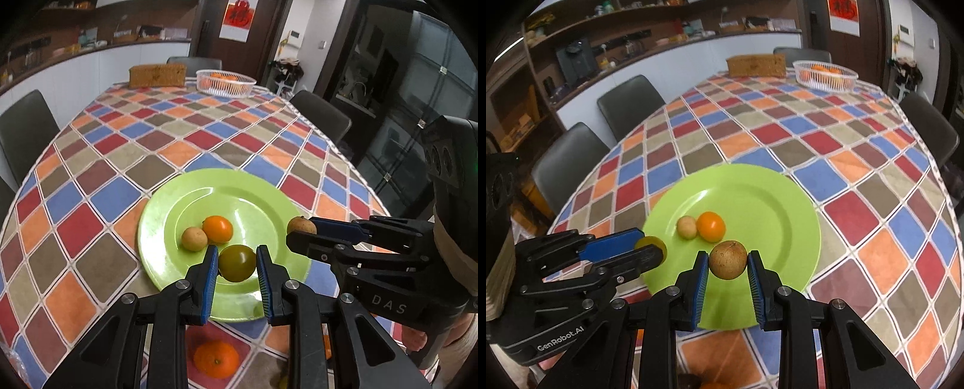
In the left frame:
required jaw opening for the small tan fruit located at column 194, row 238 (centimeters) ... 3.0
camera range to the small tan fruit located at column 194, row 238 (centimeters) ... 19.6
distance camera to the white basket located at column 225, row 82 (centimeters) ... 60.3
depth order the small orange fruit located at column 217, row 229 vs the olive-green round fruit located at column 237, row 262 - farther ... small orange fruit
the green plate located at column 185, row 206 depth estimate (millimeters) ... 244
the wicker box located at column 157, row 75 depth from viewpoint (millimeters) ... 586
